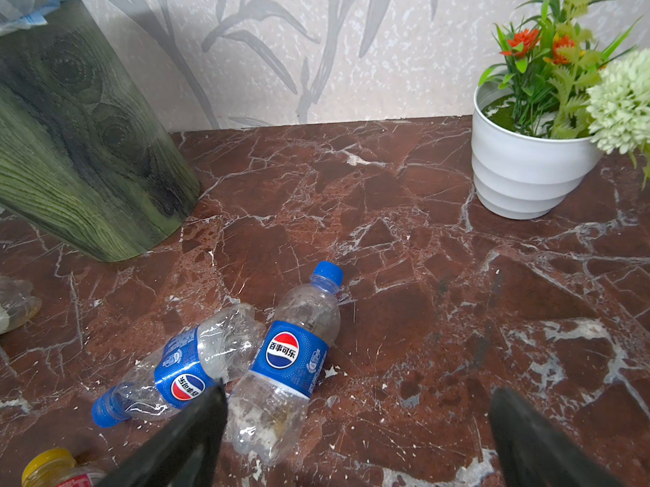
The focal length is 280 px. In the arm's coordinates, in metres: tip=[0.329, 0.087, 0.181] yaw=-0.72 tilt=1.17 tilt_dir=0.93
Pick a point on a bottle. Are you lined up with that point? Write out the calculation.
Bottle: pixel (268, 400)
Going straight down, the gripper lands at: (391, 451)
Gap right in the image ~ -0.083 m
Gap up in the image ~ 0.027 m
Image right, in the arm's axes = (cos(yaw), sin(yaw)) = (cos(-0.72), sin(-0.72)) = (0.752, -0.659)
Image up, in the arm's axes = (-sin(yaw), cos(yaw)) = (0.659, 0.752)
Move = gap right * image right + gap up * image up = -0.083 * (0.752, -0.659) + 0.027 * (0.659, 0.752) = (-0.045, 0.075) m
New position = tip + move = (0.329, 0.087) + (-0.045, 0.075) = (0.284, 0.162) m
Distance to move = sqrt((-0.045)**2 + 0.075**2) = 0.087 m
Lined up (within 0.02 m)? 0.087 >= 0.02, so no
